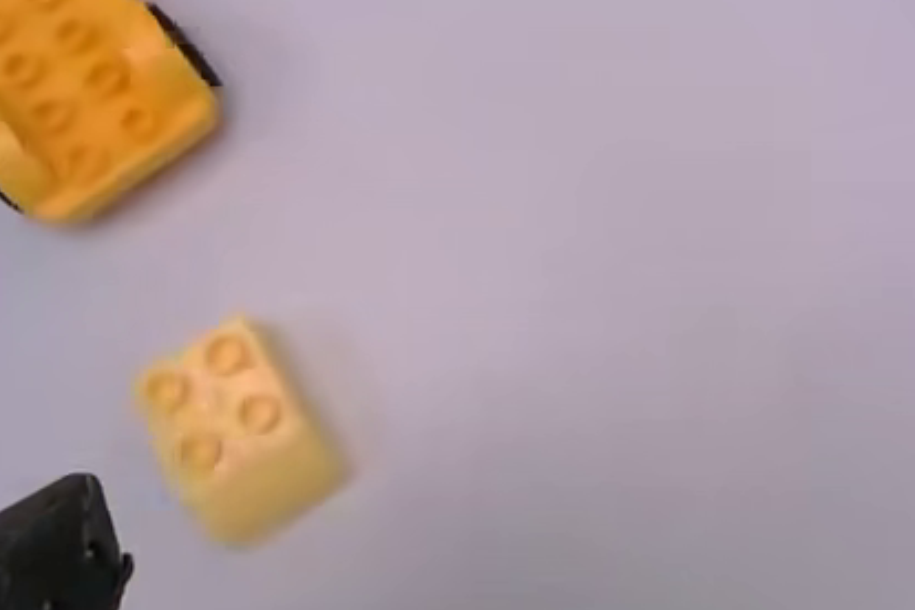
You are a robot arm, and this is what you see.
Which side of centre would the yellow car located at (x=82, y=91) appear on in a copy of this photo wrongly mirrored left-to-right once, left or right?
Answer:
right
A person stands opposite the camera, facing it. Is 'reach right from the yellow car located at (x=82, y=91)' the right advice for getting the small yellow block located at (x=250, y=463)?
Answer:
no
